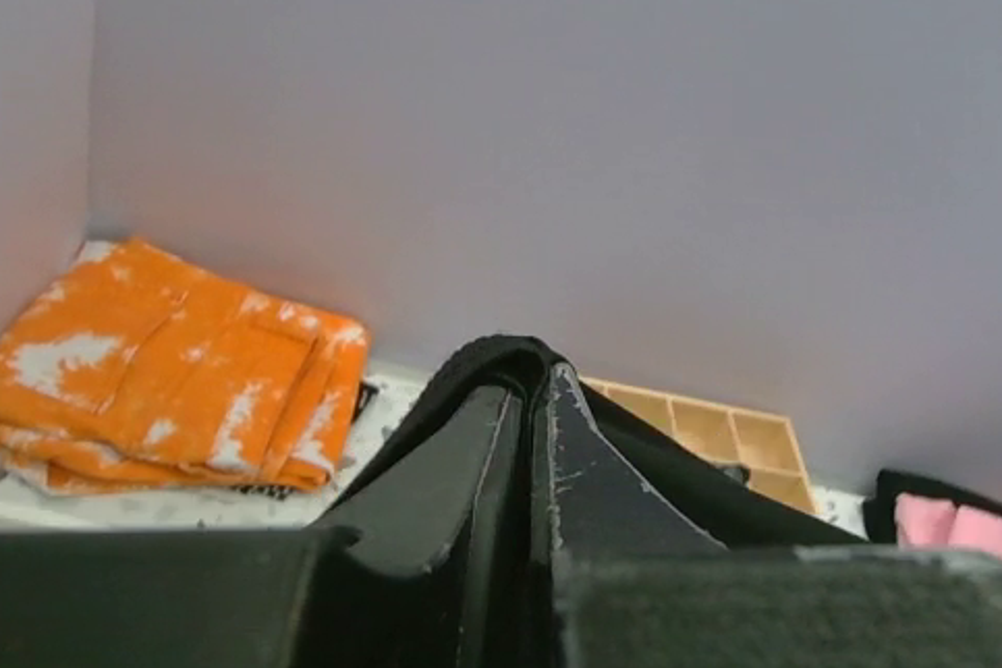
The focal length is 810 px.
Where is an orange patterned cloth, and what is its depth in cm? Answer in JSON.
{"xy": [154, 372], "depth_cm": 68.7}
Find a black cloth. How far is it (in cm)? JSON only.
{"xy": [891, 484], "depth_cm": 95.6}
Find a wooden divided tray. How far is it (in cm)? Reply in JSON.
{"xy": [729, 434], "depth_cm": 88.6}
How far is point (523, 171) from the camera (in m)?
0.747
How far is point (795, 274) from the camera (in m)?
0.814
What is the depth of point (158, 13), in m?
0.661
